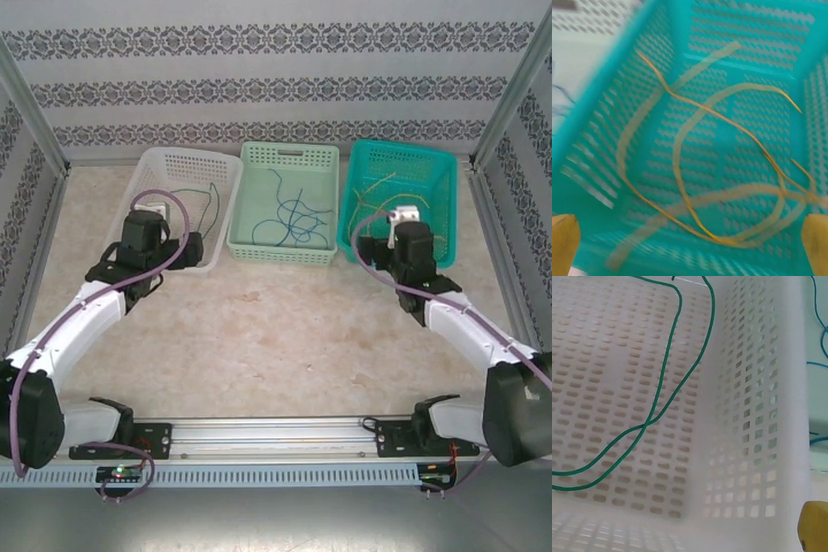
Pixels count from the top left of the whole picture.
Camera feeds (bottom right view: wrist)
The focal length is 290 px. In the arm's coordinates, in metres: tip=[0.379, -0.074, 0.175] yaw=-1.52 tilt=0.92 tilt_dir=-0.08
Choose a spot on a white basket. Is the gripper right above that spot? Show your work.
White basket: at (768, 374)
Spot straight below the gripper: (621, 534)
Offset right in the image ≈ 0.095 m
Offset up in the image ≈ 0.104 m
Image right, in the arm's axes = (cos(yaw), sin(yaw)) = (cos(-1.52), sin(-1.52)) = (0.051, -0.999)
Image up, in the arm's axes = (-sin(yaw), cos(yaw)) = (0.999, 0.051)
Move = offset right * image right + offset up * image up = 0.095 * (0.051, -0.999) + 0.104 * (0.999, 0.051) = (0.109, -0.090) m
Target = tip + move = (0.379, -0.074) + (0.109, -0.090) = (0.488, -0.164) m
Distance to move = sqrt(0.109^2 + (-0.090)^2) = 0.141 m
Lined up (within 0.02 m)? 0.141 >= 0.02, so no
